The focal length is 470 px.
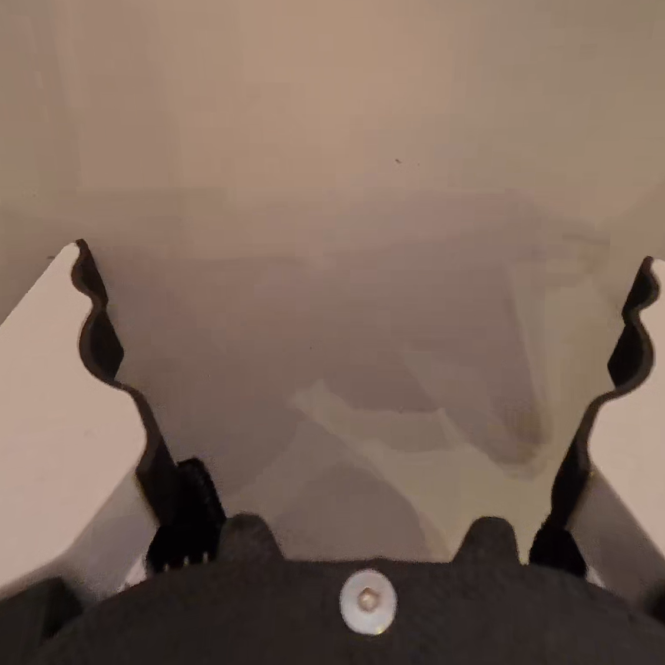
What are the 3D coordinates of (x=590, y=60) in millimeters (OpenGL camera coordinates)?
(88, 94, -145)

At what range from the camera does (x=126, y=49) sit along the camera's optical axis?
14.6 cm

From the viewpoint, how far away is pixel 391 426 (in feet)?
0.459

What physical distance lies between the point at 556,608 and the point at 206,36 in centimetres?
16.9

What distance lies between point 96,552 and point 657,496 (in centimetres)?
7.3

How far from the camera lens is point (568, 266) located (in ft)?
0.464

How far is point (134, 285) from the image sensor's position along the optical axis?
0.467ft

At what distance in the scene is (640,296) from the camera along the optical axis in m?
0.108

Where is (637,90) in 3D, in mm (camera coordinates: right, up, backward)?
(104, 83, -144)

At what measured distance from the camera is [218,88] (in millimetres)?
145

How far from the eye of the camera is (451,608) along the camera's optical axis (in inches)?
2.06

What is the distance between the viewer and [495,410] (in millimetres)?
140

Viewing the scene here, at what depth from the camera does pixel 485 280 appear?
14.2 cm

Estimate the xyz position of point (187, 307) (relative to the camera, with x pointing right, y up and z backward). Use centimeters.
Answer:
(-4.1, 0.9, -14.2)
